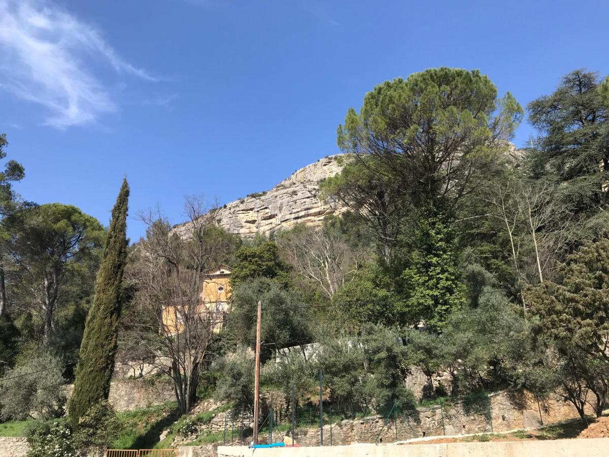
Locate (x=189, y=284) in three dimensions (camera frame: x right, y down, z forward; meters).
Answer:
(-6.68, 3.25, 24.00)

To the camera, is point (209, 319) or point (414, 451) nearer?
point (414, 451)

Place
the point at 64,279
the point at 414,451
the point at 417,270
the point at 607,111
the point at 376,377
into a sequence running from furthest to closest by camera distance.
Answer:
the point at 64,279, the point at 607,111, the point at 417,270, the point at 376,377, the point at 414,451

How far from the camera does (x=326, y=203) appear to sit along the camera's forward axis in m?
28.1

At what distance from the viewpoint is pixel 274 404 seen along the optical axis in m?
18.4

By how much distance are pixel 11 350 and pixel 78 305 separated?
535 centimetres

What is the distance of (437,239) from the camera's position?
19.3m

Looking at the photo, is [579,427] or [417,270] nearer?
[579,427]

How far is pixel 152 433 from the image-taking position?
782 inches

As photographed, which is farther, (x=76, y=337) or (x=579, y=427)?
(x=76, y=337)

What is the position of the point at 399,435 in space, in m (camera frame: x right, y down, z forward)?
(3.34, 7.26, 14.55)

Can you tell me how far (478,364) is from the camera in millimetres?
15094

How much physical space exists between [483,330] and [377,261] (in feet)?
28.4

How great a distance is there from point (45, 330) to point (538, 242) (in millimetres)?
30383

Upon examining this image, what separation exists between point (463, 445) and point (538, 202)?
2043 cm

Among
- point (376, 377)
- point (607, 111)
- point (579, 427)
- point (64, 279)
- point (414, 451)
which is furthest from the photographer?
point (64, 279)

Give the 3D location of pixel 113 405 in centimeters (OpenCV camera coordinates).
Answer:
(-1108, 1029, 2411)

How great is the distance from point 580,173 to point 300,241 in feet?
74.9

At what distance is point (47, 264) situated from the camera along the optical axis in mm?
28609

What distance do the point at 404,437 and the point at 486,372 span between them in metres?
4.59

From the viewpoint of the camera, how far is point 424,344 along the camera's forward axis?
15.6 m

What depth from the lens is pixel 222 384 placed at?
1797 cm

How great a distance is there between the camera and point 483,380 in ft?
53.8
